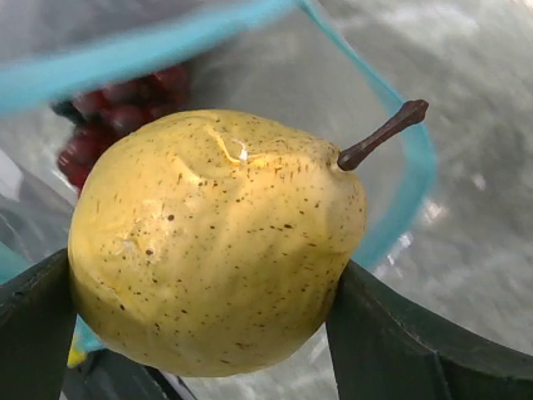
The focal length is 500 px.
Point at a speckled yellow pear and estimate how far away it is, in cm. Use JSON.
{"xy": [215, 233], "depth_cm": 10.5}
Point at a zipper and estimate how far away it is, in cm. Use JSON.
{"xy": [58, 71], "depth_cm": 10.8}
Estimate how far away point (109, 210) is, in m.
0.114
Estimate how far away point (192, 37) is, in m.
0.112
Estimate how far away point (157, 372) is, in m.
0.406
